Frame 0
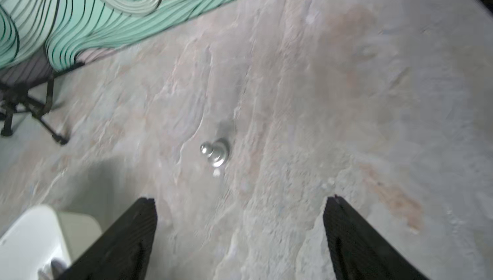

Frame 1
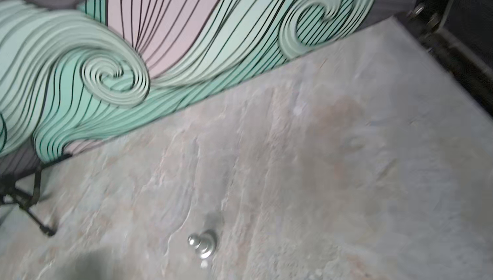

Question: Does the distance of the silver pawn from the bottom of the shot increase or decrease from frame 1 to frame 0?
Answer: increase

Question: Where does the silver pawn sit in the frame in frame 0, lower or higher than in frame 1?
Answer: higher

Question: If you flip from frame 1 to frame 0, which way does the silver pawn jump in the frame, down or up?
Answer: up

